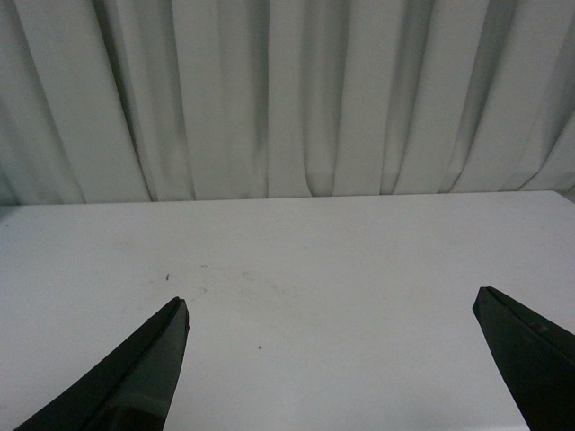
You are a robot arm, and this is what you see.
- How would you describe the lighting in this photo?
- Soft, even and slightly dim
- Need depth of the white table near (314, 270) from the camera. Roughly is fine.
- 21 inches
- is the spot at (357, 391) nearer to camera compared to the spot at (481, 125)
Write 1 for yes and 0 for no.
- 1
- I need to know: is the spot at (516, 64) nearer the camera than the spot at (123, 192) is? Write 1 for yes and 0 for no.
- 1
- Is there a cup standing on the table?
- No, there is no cup on the table.
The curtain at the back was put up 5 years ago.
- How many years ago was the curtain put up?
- The curtain was put up 5 years ago.
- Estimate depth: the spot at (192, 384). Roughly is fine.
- 14 inches
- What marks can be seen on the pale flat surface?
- It has a few small dark specks and faint smudges on it.
